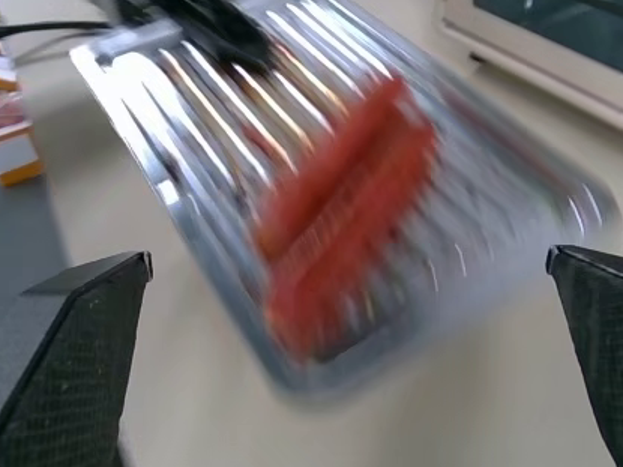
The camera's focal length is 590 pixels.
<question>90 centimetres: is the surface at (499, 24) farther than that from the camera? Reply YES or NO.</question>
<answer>NO.</answer>
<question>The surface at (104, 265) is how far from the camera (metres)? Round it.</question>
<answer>Estimated at 0.09 metres.</answer>
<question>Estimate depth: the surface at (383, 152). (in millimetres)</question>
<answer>Around 191 millimetres.</answer>
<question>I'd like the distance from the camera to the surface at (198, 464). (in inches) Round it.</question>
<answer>It's roughly 9 inches from the lens.</answer>
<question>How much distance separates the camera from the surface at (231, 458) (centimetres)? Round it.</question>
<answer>The camera is 22 centimetres from the surface at (231, 458).</answer>
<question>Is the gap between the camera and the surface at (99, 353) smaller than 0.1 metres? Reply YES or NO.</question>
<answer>YES.</answer>
